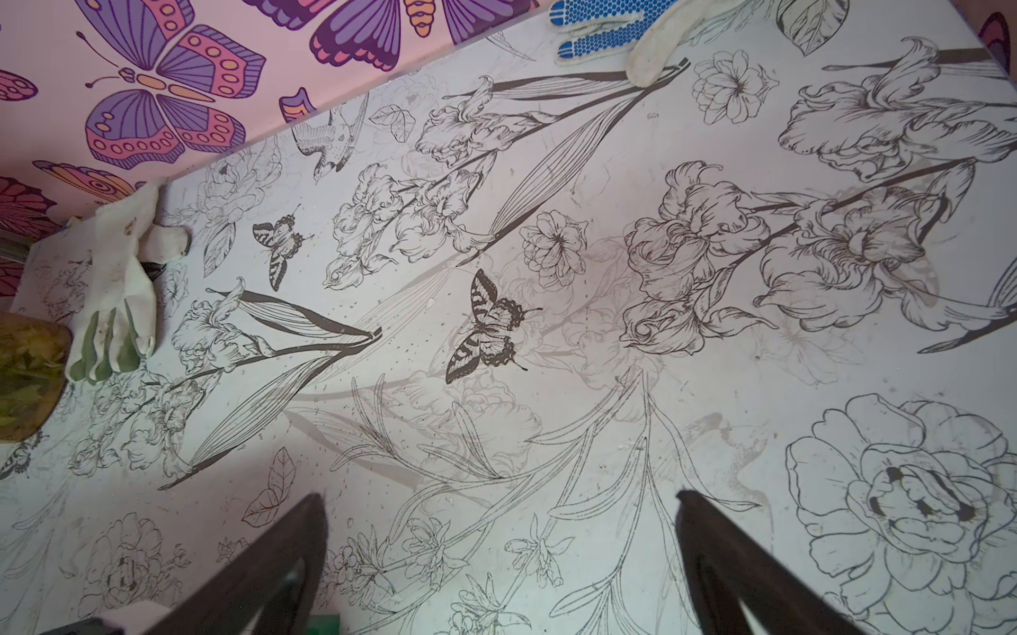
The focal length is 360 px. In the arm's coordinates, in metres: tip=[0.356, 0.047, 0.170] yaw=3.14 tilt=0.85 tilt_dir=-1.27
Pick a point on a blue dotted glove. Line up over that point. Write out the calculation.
Blue dotted glove: at (605, 25)
Where the gripper would land: (580, 474)
Gap right in the picture ≈ 0.048 m
Gap up in the picture ≈ 0.354 m
Picture right, in the arm's axes = (cos(yaw), sin(yaw)) = (cos(3.14), sin(3.14)) = (-1.000, 0.002)
Picture up, in the arm's axes = (-sin(yaw), cos(yaw)) = (-0.002, -1.000)
Move = gap right · picture right + gap up · picture up = 0.048 · (-1.000, 0.002) + 0.354 · (-0.002, -1.000) = (-0.049, -0.354) m
Goal = tip + move = (0.356, 0.047) + (-0.049, -0.354) = (0.307, -0.307) m
Length of the move = √((-0.049)² + (-0.354)²) = 0.357 m
Lined up before the move (within 0.02 m)? 0.357 ≥ 0.02, so no
